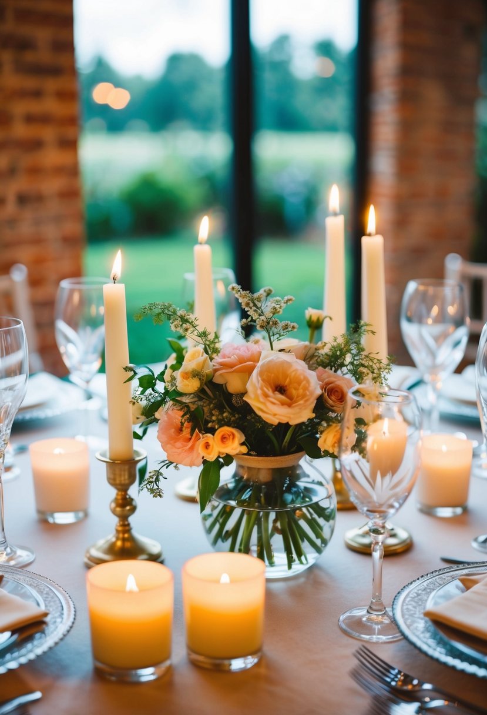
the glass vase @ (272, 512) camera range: 106.7 centimeters
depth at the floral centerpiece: 101.4 centimeters
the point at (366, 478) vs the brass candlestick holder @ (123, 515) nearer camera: The point at (366, 478)
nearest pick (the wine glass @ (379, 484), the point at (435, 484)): The wine glass @ (379, 484)
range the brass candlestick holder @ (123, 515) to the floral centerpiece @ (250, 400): 18.1 centimeters
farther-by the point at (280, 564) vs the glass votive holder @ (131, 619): 16.3 centimeters
